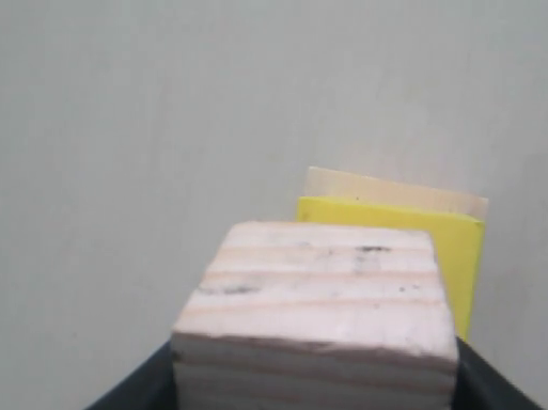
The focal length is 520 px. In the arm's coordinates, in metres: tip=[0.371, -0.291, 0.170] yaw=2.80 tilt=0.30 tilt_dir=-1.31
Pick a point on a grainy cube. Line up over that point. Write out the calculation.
Grainy cube: at (318, 364)
Going straight down, the gripper lands at: (323, 372)
Gap right in the image ≈ 0.004 m
Gap up in the image ≈ 0.015 m
Image right, in the arm's axes = (cos(yaw), sin(yaw)) = (cos(2.80), sin(2.80)) = (-0.942, 0.335)
Image up, in the arm's axes = (-sin(yaw), cos(yaw)) = (-0.335, -0.942)
Move = gap right · image right + gap up · image up = 0.004 · (-0.942, 0.335) + 0.015 · (-0.335, -0.942) = (-0.009, -0.013) m
Target = tip + move = (0.371, -0.291) + (-0.009, -0.013) = (0.362, -0.304) m
Distance to move = √((-0.009)² + (-0.013)²) = 0.016 m
Lined up already (within 0.02 m)? 0.016 < 0.02, so yes
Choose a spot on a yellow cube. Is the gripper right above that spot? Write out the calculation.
Yellow cube: at (452, 251)
Going straight down, the gripper lands at: (323, 372)
Gap right in the image ≈ 0.032 m
Gap up in the image ≈ 0.021 m
Image right, in the arm's axes = (cos(yaw), sin(yaw)) = (cos(2.80), sin(2.80)) = (-0.942, 0.335)
Image up, in the arm's axes = (-sin(yaw), cos(yaw)) = (-0.335, -0.942)
Move = gap right · image right + gap up · image up = 0.032 · (-0.942, 0.335) + 0.021 · (-0.335, -0.942) = (-0.037, -0.009) m
Target = tip + move = (0.371, -0.291) + (-0.037, -0.009) = (0.334, -0.300) m
Distance to move = √((-0.037)² + (-0.009)²) = 0.038 m
Lined up (within 0.02 m)? 0.038 ≥ 0.02, so no
